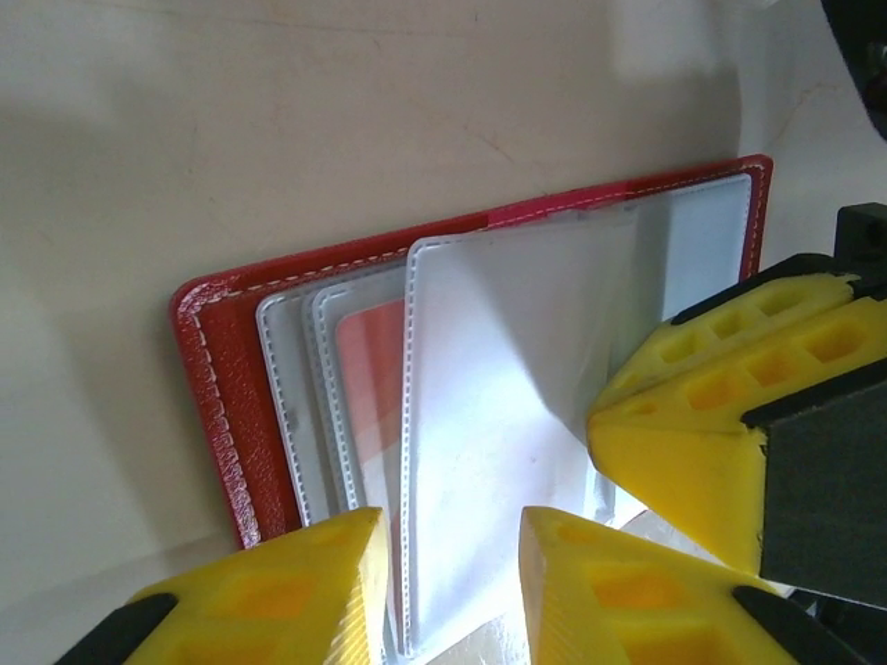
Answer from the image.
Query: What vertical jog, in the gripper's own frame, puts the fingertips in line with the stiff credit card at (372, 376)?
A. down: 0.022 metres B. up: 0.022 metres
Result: B
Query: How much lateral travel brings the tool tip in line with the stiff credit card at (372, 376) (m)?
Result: left: 0.015 metres
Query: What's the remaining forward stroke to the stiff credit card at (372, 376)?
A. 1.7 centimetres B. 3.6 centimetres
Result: A
